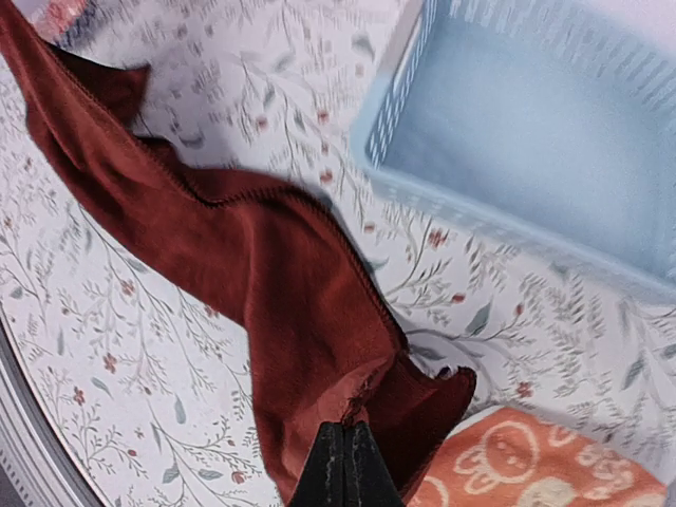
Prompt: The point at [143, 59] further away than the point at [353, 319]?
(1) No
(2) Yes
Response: 2

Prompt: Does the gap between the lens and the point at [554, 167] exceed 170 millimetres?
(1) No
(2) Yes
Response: 2

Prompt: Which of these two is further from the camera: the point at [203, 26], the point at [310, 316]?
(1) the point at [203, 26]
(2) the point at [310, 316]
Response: 1

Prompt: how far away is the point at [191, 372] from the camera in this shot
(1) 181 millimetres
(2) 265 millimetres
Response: 2

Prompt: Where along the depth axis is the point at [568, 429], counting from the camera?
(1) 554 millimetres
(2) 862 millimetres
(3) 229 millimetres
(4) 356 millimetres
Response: 3

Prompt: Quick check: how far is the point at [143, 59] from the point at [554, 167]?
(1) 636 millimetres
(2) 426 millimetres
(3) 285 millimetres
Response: 2

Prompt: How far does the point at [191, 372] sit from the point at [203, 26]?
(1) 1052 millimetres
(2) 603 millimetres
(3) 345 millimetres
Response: 3

